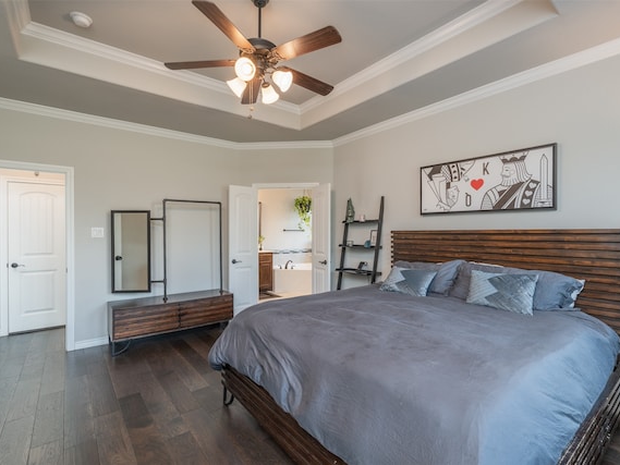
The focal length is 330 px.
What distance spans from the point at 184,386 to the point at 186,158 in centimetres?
309

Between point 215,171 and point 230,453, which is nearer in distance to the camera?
point 230,453

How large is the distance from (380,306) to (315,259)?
8.26 ft

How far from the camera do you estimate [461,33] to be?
263 cm

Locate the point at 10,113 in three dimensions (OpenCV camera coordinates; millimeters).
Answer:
(-3202, -1271, 3640)

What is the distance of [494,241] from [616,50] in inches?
66.5

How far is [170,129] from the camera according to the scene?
4.52 meters

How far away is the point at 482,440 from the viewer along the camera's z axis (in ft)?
3.54

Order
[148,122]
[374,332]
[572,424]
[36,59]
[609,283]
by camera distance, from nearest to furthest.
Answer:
[572,424], [374,332], [609,283], [36,59], [148,122]

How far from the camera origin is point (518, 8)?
7.48 feet

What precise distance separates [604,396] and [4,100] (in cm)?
567

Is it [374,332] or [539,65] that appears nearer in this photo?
[374,332]

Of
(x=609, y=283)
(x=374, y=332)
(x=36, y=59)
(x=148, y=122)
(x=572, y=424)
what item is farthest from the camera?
(x=148, y=122)

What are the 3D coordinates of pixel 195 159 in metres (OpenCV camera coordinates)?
(-1.65, -1.06, 4.84)

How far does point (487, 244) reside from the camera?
312 centimetres

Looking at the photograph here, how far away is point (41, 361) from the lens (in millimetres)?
3565

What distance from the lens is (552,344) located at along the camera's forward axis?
168cm

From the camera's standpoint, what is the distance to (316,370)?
167cm

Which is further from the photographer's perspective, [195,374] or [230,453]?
[195,374]

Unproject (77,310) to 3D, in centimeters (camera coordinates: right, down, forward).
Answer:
(-273, 92, 398)

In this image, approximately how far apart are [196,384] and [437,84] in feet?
11.6

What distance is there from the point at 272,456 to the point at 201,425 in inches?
25.0

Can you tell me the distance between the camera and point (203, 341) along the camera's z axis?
4.12 m
